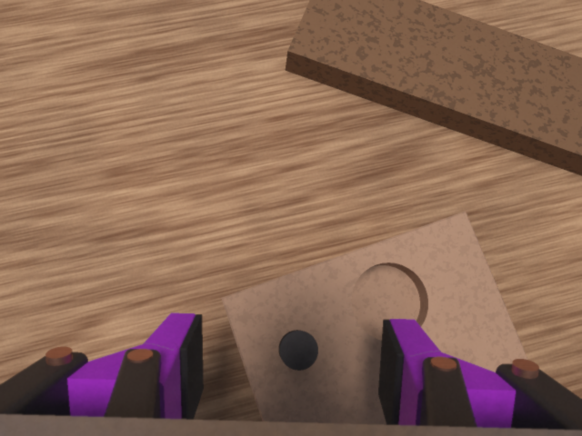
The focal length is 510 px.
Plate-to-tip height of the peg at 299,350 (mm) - 6 millimeters
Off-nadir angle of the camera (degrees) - 12°
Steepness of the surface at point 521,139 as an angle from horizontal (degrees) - 89°
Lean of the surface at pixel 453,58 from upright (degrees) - 73°
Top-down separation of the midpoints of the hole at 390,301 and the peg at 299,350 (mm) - 31 millimeters
